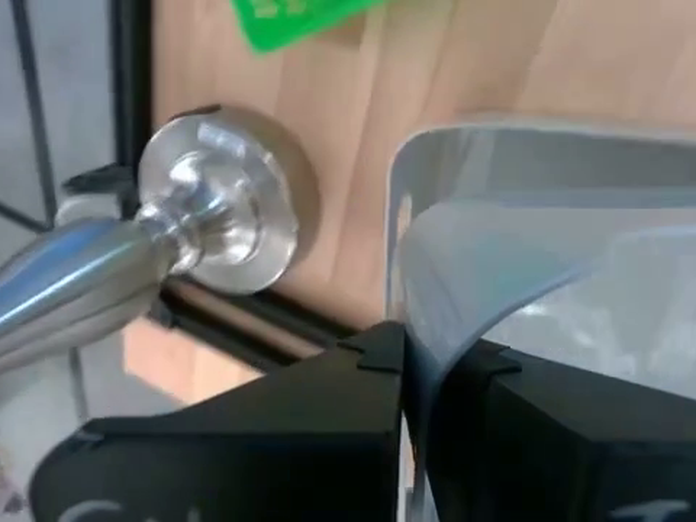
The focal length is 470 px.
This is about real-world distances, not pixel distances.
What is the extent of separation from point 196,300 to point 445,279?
34.4cm

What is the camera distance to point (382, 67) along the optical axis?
0.853 feet

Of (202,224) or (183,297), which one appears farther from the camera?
(183,297)

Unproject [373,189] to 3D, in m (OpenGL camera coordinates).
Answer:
(0.016, 0.045, -0.295)

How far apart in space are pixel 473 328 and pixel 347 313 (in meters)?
0.27

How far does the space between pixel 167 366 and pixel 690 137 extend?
1.436ft

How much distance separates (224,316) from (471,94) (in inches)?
10.37

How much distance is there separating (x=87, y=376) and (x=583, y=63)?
248.9cm

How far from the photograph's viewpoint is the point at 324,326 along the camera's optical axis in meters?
0.35

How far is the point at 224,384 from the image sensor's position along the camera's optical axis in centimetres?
42.2

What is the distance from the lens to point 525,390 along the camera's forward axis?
0.175 feet

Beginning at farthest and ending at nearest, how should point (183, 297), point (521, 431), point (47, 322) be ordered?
point (183, 297)
point (47, 322)
point (521, 431)

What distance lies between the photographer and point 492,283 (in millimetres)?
85

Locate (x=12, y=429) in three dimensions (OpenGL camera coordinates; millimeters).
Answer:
(-2075, -1046, -2927)

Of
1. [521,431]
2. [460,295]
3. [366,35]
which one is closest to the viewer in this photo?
[521,431]

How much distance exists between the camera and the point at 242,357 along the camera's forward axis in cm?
38.2

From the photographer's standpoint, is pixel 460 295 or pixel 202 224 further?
pixel 202 224

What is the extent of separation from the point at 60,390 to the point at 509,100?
2767mm

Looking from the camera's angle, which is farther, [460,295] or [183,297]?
[183,297]

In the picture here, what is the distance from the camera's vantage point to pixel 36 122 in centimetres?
161.4

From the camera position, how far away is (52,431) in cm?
267.2

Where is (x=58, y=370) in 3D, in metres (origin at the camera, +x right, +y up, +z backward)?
(-1.421, -0.539, -2.328)

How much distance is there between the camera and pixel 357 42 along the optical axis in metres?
0.26
